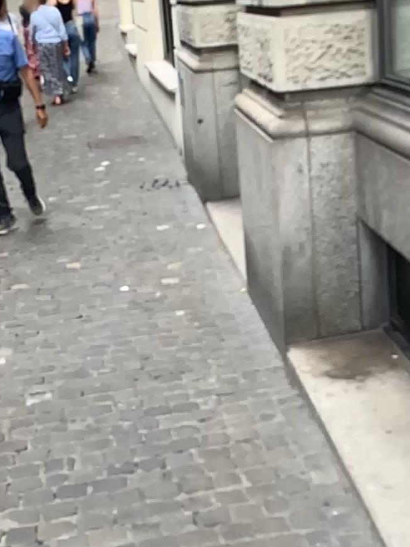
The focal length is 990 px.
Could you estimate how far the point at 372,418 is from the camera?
3.27m

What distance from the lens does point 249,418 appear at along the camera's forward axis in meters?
3.46

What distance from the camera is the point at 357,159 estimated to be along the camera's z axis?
3729mm

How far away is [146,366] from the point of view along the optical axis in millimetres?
4071

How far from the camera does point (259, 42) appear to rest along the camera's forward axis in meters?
3.80

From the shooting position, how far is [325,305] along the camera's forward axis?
3912 mm

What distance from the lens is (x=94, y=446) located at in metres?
3.37

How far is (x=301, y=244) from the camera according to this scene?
150 inches

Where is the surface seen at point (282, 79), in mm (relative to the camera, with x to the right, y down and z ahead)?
(299, -745, 3764)

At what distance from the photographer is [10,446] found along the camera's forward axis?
343cm
